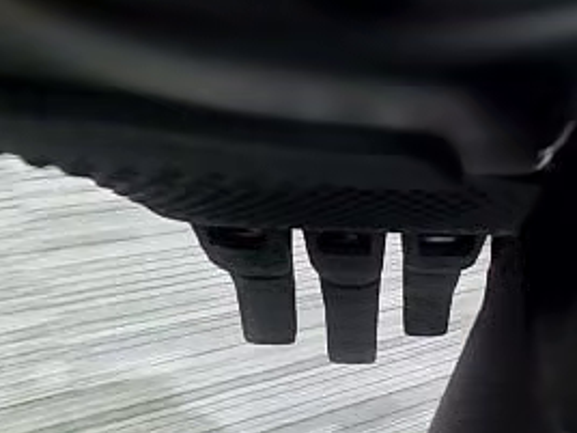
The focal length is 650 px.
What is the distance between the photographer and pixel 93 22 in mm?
58

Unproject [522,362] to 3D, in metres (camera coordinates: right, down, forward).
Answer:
(0.027, 0.016, 0.071)

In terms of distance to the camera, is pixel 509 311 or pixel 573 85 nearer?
pixel 573 85

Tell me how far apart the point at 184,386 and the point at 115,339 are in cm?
7.1

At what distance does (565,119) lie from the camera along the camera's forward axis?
6.1 cm

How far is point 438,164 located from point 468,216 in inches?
0.64

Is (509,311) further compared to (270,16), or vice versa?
(509,311)

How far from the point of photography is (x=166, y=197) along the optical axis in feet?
0.28

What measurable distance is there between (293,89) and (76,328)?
0.59 m

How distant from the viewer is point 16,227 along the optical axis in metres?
0.63

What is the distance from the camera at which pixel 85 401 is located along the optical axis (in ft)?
1.93

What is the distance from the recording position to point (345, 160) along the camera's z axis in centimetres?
6.9

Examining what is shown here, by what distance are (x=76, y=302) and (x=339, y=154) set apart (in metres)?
0.59

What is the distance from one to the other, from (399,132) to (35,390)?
58.5cm

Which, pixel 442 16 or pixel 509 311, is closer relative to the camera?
pixel 442 16

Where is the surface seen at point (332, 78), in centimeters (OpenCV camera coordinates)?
(0.4, -1.1, 5.9)

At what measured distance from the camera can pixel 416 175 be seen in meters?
0.07

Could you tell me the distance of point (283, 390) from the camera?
24.99 inches

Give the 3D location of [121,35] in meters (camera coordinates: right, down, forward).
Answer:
(-0.012, -0.013, 0.059)

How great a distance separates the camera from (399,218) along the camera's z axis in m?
0.09
